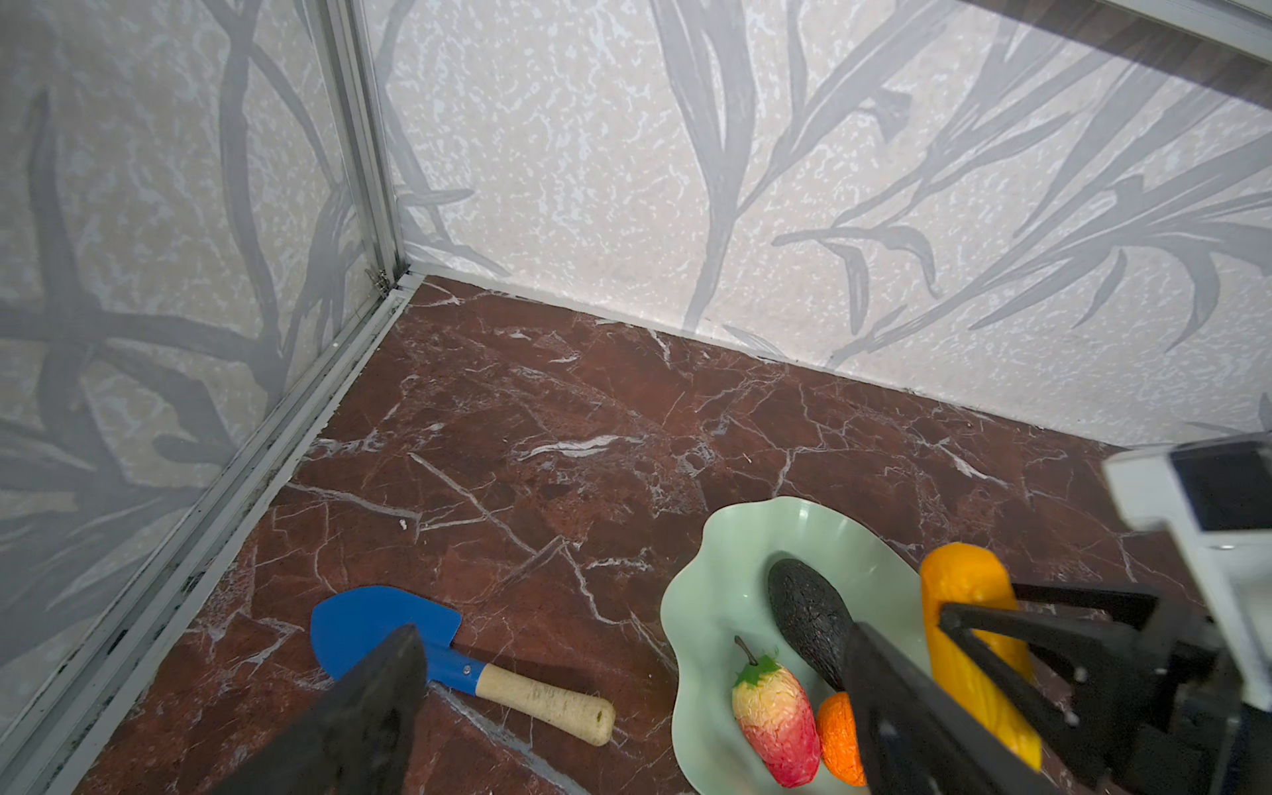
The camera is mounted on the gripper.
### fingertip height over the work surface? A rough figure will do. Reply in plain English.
The tips are 26 centimeters up.

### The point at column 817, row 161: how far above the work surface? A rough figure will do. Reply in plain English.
Its height is 21 centimeters.

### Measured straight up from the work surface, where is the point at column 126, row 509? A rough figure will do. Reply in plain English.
Its height is 0 centimeters.

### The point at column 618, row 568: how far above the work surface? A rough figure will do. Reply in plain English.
It's 0 centimeters up.

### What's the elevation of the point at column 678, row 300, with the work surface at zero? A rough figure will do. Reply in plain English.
It's 2 centimeters up.

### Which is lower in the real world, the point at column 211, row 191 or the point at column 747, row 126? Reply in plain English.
The point at column 211, row 191 is lower.

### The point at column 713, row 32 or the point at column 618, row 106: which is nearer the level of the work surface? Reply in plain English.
The point at column 618, row 106 is lower.

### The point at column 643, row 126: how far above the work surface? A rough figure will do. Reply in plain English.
Its height is 20 centimeters.

